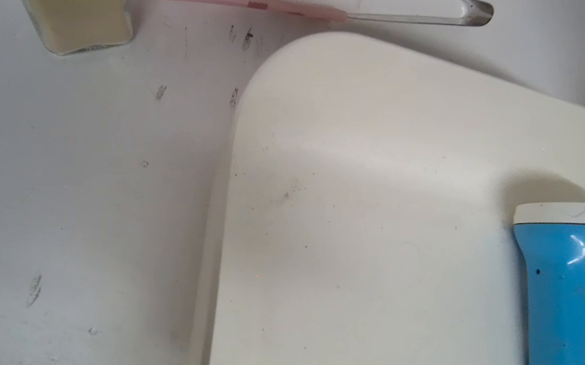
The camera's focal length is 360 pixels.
Tell me how far into the scene the spot at pixel (116, 332) sits, measured from the camera.
1) 68 centimeters 2) 32 centimeters 3) 16 centimeters
-> 3
What distance is the spot at pixel (361, 181) from the camera at?
1) 12 centimeters 2) 21 centimeters
-> 2
depth from camera for the spot at pixel (527, 234)
1) 23 centimeters 2) 33 centimeters 3) 48 centimeters
-> 1
More than 22 centimeters between the camera and the spot at pixel (64, 193)?
1) Yes 2) No
-> 2
